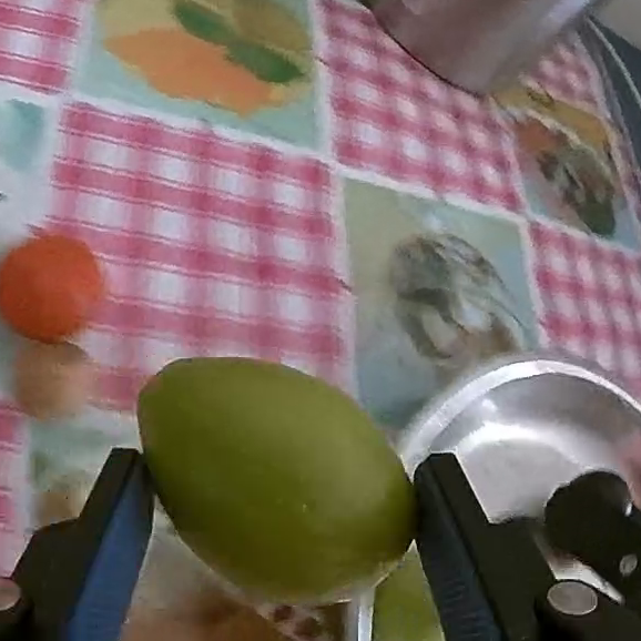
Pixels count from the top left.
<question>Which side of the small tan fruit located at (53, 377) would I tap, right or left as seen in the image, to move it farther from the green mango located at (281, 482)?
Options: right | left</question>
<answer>right</answer>
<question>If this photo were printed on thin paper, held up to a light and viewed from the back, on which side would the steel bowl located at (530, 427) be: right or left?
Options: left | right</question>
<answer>left</answer>
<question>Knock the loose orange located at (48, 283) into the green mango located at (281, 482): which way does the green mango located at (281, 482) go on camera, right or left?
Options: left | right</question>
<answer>right</answer>
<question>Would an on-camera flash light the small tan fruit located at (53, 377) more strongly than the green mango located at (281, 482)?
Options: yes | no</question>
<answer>no</answer>
